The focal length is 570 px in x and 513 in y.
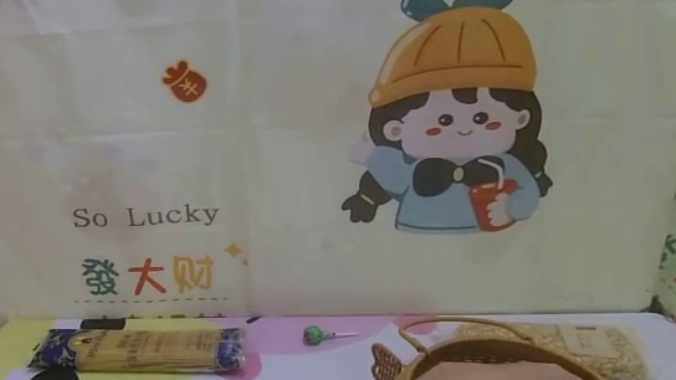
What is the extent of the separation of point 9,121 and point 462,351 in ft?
2.104

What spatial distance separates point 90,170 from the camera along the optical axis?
2.514ft

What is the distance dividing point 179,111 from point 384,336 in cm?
45.3

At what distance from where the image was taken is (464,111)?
0.777m

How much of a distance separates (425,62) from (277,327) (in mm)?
458

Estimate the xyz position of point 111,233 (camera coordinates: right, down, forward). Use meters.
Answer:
(-0.331, 0.072, 0.805)

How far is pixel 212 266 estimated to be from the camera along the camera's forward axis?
84.1 cm

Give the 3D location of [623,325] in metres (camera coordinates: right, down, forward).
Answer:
(0.374, 0.201, 0.835)

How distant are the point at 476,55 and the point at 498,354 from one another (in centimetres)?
39.1

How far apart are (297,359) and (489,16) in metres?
0.541

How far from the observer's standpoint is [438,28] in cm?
72.6

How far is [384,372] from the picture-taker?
66.2 centimetres

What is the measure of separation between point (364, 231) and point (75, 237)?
424 millimetres

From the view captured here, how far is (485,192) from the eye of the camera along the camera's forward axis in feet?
2.702

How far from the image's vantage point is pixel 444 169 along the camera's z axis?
811 mm

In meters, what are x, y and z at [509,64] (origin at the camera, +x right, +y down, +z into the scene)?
(0.208, -0.172, 0.754)

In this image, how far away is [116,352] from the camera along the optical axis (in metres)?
0.743

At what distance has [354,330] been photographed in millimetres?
846
